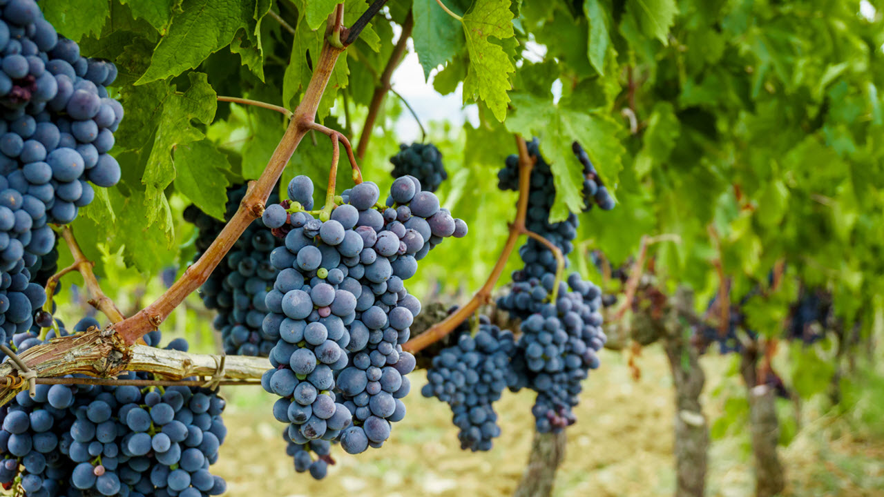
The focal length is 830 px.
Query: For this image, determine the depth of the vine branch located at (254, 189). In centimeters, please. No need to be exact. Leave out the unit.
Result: 50
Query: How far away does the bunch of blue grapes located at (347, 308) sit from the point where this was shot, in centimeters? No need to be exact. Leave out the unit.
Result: 50
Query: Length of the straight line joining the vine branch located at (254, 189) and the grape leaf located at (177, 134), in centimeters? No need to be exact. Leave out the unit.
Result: 9
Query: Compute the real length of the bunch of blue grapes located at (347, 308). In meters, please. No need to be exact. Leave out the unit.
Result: 0.18
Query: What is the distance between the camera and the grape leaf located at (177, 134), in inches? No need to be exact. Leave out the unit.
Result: 22
